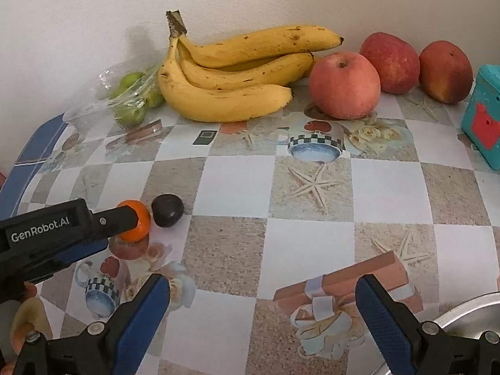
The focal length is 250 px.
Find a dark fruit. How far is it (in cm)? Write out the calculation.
Position in the image: (168, 208)
Edge pixels: (165, 193), (171, 226)
Size in pixels = sqrt((171 - 165)^2 + (226 - 193)^2) = 34 px
Real size: about 2.8 cm
Distance from the camera = focal length * real size / size in pixels = 250 * 2.8 / 34 = 20.6 cm
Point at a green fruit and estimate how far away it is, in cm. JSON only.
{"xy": [130, 78], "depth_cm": 32.7}
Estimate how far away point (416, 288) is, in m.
0.14
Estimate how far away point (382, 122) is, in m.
0.22
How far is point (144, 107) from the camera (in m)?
0.29
